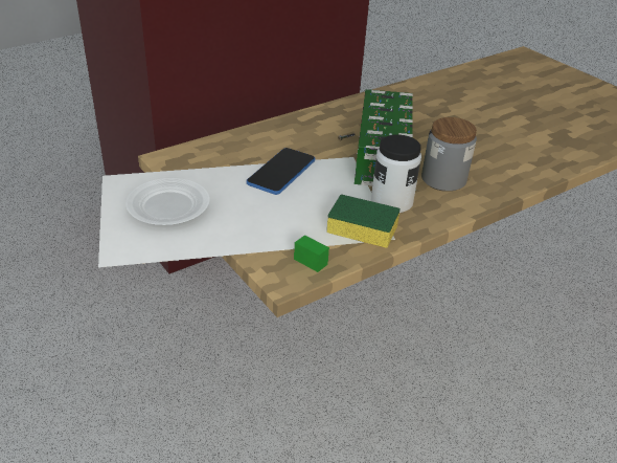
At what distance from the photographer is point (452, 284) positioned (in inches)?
101.27

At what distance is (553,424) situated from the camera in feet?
6.79

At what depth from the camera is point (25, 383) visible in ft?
6.82

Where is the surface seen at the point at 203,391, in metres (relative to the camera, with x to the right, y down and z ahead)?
(-0.331, 0.503, 2.096)

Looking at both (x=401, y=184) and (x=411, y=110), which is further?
(x=411, y=110)

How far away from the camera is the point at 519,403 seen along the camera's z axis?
2.13 meters

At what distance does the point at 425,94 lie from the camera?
1.69 m

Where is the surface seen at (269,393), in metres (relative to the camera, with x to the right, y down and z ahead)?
(-0.123, 0.510, 2.104)

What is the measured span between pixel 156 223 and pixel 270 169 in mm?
283

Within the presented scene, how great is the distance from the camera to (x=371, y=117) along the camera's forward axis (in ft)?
4.56

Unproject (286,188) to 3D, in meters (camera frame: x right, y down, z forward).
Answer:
(-0.044, -0.085, 1.319)

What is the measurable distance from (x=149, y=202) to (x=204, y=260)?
136.3cm

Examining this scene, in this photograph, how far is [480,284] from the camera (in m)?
2.58

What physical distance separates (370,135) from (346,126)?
21.8 centimetres

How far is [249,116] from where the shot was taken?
2.37 m

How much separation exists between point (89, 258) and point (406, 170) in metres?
1.74

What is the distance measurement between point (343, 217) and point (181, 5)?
113.2cm

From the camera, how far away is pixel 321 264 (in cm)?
112.2

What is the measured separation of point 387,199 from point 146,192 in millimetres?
452

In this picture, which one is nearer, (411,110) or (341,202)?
(341,202)
